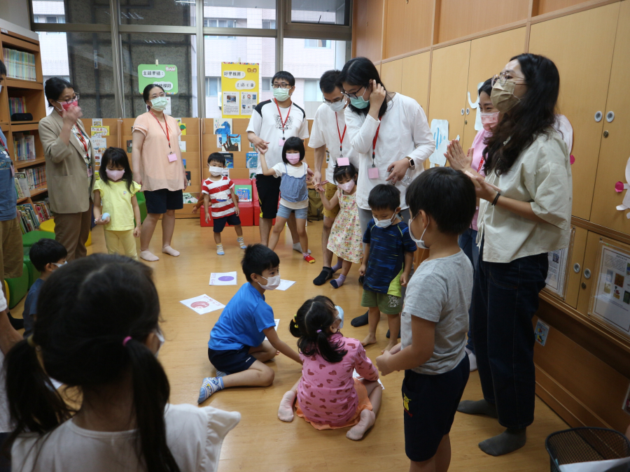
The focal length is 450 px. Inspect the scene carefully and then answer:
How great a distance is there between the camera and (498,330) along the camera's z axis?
1.90m

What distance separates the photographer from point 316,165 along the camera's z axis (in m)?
4.08

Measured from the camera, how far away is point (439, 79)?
11.9 feet

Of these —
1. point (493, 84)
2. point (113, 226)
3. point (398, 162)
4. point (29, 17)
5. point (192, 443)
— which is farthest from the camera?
point (29, 17)

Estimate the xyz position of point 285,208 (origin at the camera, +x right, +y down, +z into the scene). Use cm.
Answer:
(-29, -28, 444)

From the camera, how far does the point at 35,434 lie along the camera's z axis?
0.84m

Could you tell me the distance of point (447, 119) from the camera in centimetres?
351

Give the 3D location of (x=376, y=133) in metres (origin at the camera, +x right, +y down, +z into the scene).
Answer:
(0.39, -0.65, 2.85)

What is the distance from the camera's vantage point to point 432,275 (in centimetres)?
134

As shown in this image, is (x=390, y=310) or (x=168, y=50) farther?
(x=168, y=50)

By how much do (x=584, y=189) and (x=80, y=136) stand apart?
3.43 metres

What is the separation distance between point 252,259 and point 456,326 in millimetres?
1260

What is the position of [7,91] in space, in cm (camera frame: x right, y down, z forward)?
(-308, -145, 452)

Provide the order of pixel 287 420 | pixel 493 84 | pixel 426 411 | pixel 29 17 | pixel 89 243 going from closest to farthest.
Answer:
pixel 426 411 → pixel 493 84 → pixel 287 420 → pixel 89 243 → pixel 29 17

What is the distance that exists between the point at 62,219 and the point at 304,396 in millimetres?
2455

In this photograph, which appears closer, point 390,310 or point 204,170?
point 390,310

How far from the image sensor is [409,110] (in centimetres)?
279

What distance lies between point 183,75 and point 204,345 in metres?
4.73

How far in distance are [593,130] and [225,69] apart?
5267mm

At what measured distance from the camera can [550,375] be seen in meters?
2.39

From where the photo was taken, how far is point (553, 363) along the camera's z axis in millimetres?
2375

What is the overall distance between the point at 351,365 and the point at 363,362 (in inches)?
3.4

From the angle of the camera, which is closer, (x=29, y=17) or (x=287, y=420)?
(x=287, y=420)
